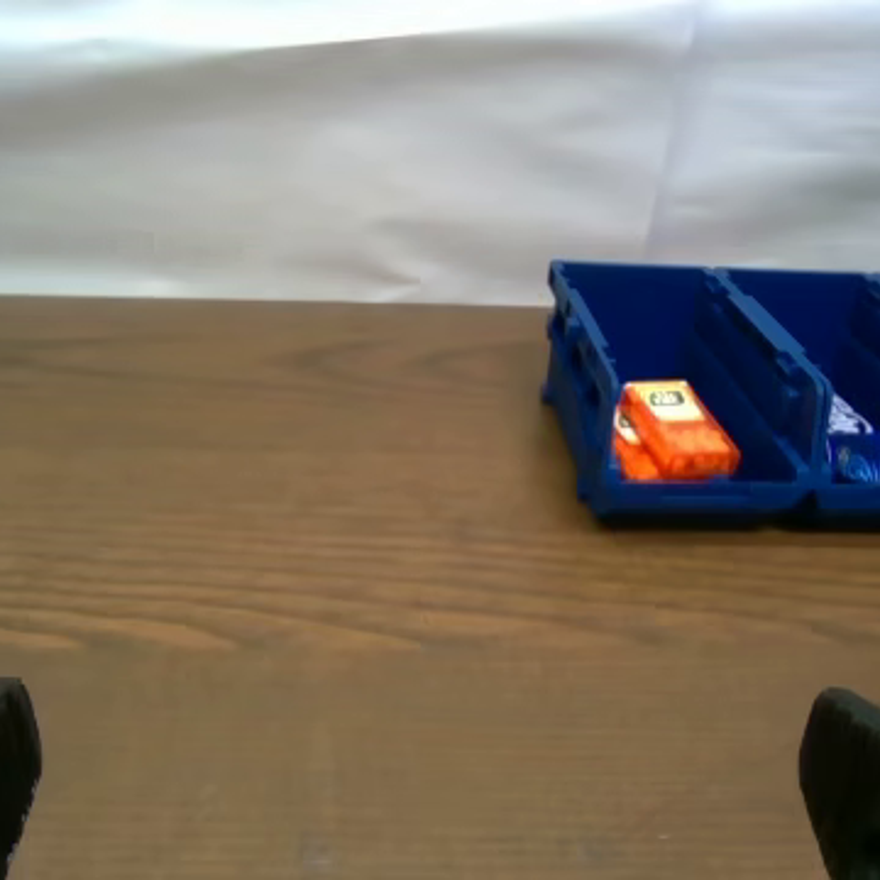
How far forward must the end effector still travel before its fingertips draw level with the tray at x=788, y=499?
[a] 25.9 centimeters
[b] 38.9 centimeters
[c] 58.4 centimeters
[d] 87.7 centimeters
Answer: a
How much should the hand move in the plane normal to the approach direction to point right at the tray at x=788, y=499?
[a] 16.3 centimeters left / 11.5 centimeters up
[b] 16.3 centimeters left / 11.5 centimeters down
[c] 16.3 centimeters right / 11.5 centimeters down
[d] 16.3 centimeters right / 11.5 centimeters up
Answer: c
